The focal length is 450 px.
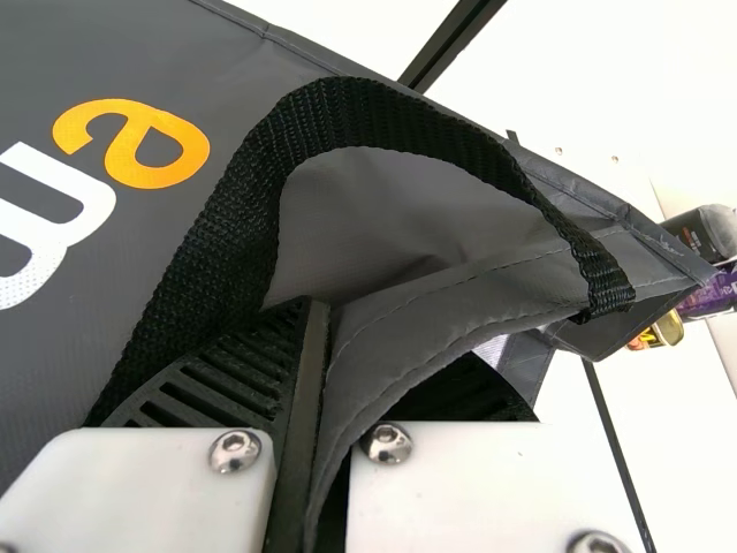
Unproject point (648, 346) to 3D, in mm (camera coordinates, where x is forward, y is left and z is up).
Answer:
(507, -319, -87)

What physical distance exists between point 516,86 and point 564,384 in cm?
32.2

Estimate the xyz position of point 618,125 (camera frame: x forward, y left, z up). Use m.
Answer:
(0.624, -0.351, 0.202)

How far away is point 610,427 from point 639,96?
40.7 cm

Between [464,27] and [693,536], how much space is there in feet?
1.85

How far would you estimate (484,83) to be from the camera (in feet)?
1.55

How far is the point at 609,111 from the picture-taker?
0.58 meters

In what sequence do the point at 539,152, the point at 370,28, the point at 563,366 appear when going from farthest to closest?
the point at 539,152 > the point at 563,366 > the point at 370,28

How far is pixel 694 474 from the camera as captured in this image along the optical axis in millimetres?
512

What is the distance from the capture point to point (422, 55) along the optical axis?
0.41 m

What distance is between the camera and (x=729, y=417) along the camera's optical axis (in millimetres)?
583

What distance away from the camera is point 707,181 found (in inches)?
25.39

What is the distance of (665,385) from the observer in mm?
541

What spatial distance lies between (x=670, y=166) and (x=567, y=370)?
429 mm

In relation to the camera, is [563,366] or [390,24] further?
[563,366]

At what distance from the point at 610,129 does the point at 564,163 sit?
0.329 feet

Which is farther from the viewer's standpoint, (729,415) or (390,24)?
(729,415)

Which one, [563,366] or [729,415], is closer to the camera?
[563,366]

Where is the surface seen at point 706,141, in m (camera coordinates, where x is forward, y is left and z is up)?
(0.647, -0.492, 0.187)

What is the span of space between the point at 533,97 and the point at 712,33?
0.611 feet

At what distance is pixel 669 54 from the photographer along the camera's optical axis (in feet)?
1.61

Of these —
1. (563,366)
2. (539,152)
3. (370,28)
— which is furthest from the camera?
(539,152)

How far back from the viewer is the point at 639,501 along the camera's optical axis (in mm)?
457
